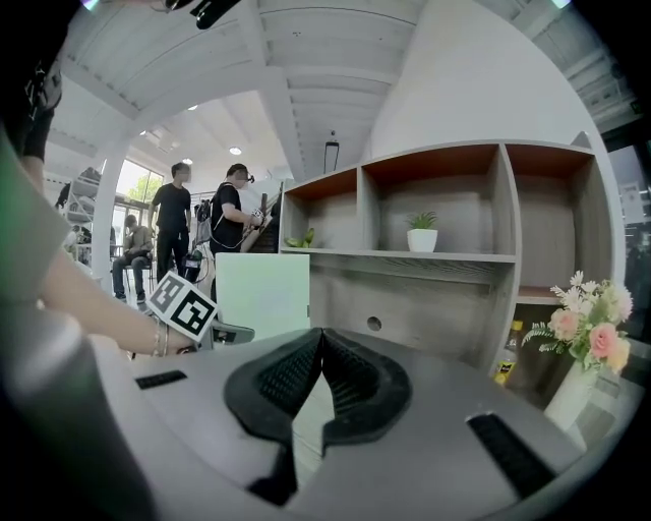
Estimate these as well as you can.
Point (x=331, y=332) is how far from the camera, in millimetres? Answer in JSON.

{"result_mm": 99}

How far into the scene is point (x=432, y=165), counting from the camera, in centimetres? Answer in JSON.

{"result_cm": 28.2}

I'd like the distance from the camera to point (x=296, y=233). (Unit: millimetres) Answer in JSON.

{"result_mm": 586}

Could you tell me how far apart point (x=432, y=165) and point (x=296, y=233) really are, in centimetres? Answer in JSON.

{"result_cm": 48.8}

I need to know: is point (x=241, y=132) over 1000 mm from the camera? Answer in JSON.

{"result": true}

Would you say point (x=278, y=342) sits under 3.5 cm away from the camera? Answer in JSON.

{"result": false}

